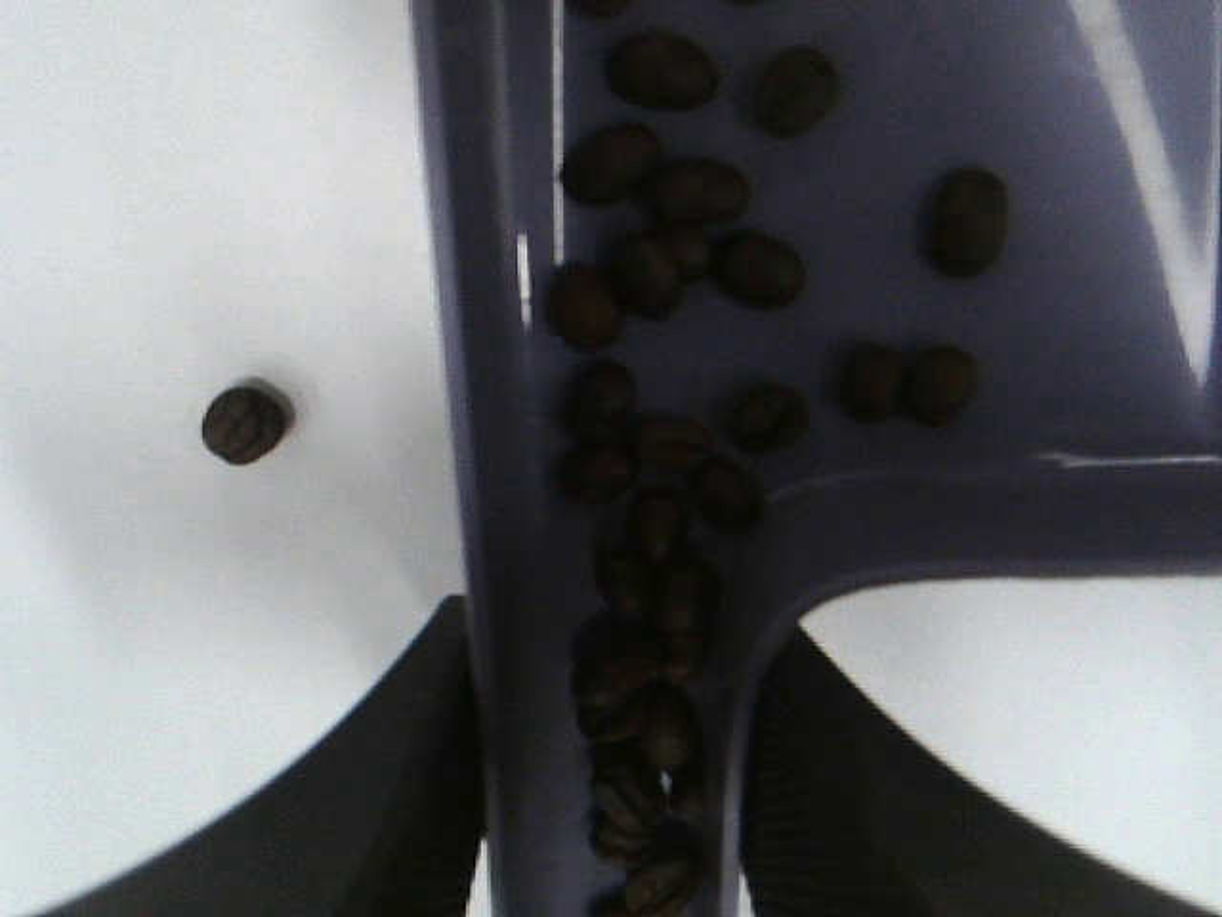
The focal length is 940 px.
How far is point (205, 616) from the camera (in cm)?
13.6
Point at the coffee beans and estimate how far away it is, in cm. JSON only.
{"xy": [650, 497], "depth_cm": 11.8}
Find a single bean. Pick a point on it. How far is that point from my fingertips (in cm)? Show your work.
Where the fingertips would meet: pixel (607, 664), depth ≈ 12.1 cm
Single bean: pixel (245, 423), depth ≈ 12.0 cm
Ahead = object depth − fingertip depth = 12.0 − 12.1 = -0.1 cm
Right of the fingertips ≈ -4.6 cm
Down from the fingertips ≈ -3.1 cm
Total distance = √(ahead² + right² + down²) = √((-0.1)² + (-4.6)² + (-3.1)²) = 5.5 cm
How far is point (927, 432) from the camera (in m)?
0.117
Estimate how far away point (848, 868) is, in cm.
6.9
